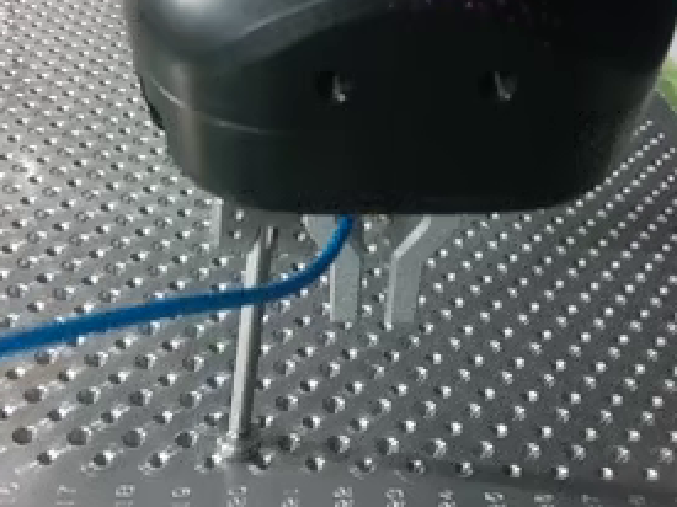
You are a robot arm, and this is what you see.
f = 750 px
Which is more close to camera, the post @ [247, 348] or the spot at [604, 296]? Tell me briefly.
The post @ [247, 348] is nearer the lens.
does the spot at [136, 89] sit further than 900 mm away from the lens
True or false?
false
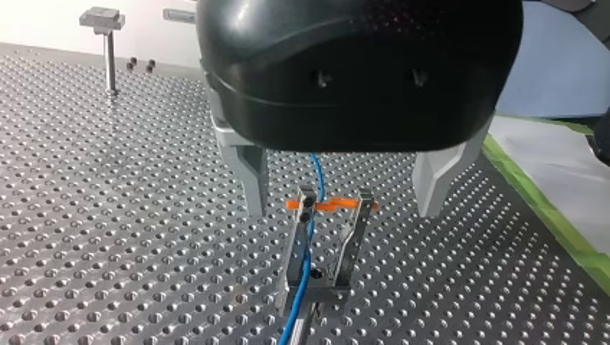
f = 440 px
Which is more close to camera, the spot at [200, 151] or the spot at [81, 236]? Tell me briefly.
The spot at [81, 236] is nearer the lens.
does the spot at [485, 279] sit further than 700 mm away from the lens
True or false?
false
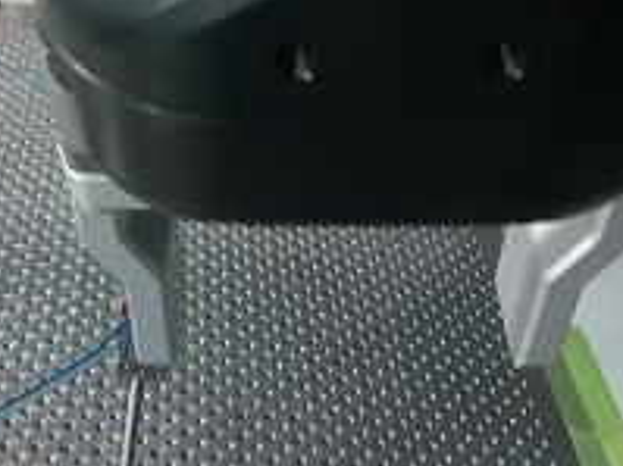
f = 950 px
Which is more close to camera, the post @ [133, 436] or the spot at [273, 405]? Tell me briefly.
The post @ [133, 436] is nearer the lens.
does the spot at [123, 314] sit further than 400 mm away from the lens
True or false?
true
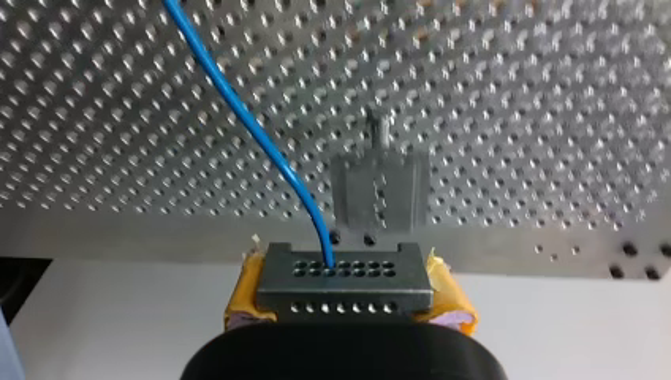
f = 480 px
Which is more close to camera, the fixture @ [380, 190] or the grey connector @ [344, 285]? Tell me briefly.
The grey connector is nearer the lens.
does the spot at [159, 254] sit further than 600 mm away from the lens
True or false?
false
